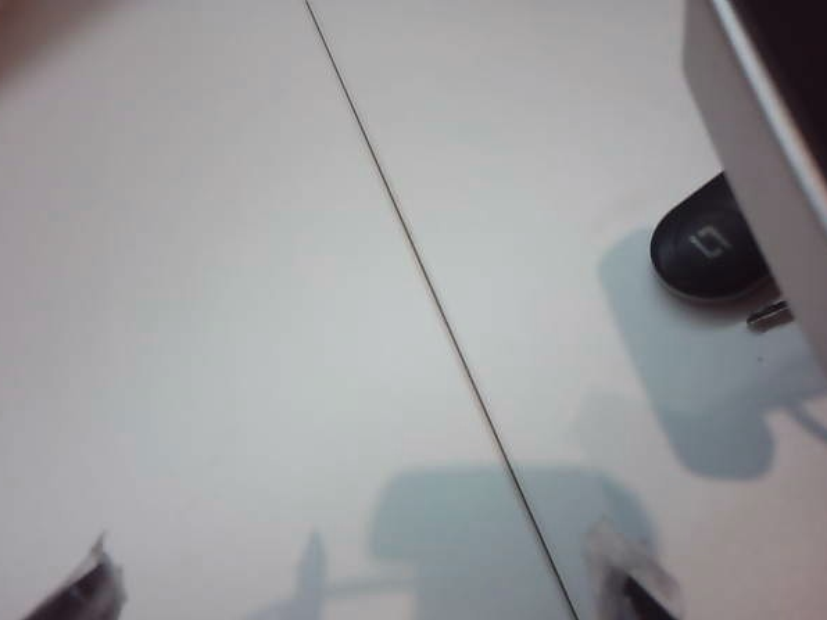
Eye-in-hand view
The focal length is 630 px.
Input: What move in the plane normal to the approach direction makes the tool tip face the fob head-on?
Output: Right: 9.6 centimetres / up: 1.0 centimetres.
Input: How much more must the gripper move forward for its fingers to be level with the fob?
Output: Around 11.2 centimetres.
